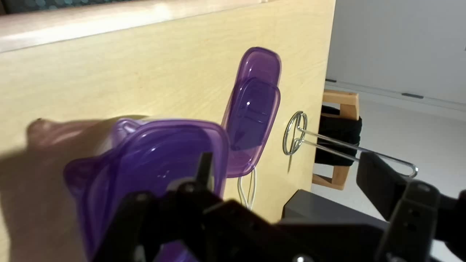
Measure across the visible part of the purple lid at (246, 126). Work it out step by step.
True size ≈ 27.5 cm
Edge pixels: (231, 177), (269, 50)
Apparent size = sqrt((269 - 231)^2 + (177 - 50)^2) = 133 px
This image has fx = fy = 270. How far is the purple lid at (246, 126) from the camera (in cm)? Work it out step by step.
Depth = focal length * true size / apparent size = 270 * 27.5 / 133 = 55.8 cm
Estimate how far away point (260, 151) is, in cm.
62.3
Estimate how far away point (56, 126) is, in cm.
27.9
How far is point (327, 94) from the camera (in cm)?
92.2
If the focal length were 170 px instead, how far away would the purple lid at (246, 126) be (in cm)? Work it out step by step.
Depth = focal length * true size / apparent size = 170 * 27.5 / 133 = 35.2 cm
